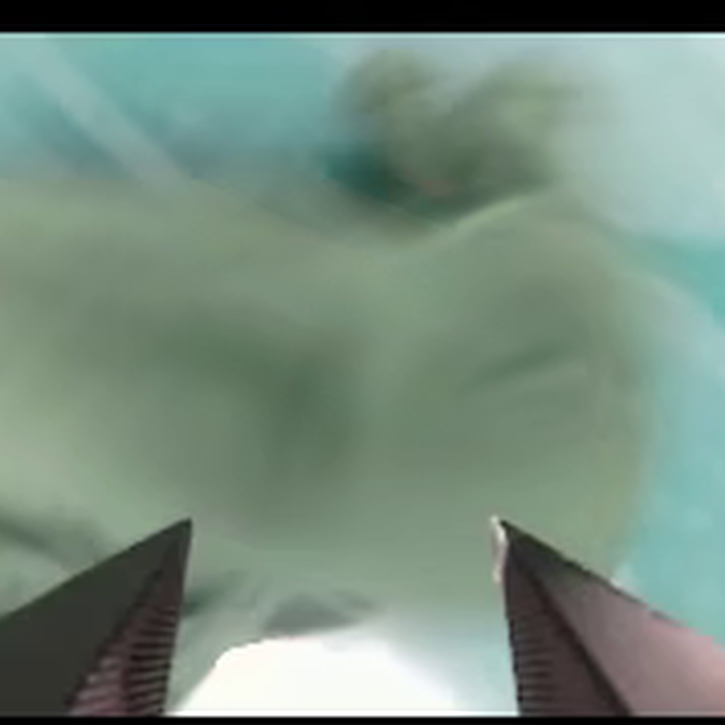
**Question:** How much distance separates the camera from the spot at pixel (x=315, y=181)?
a) 0.80 metres b) 0.55 metres c) 0.38 metres
**Answer:** c)

**Question:** What distance is the spot at pixel (x=352, y=181) from the camera at?
a) 0.65 metres b) 0.38 metres
**Answer:** b)

**Question:** What's the straight distance from the spot at pixel (x=348, y=79) over to the spot at pixel (x=266, y=63)?
a) 0.02 metres b) 0.03 metres
**Answer:** b)

**Question:** Range to the spot at pixel (x=388, y=59)?
a) 0.38 metres b) 0.19 metres
**Answer:** a)

**Question:** What's the depth of the spot at pixel (x=348, y=79) in this frame?
a) 0.38 metres b) 0.81 metres
**Answer:** a)

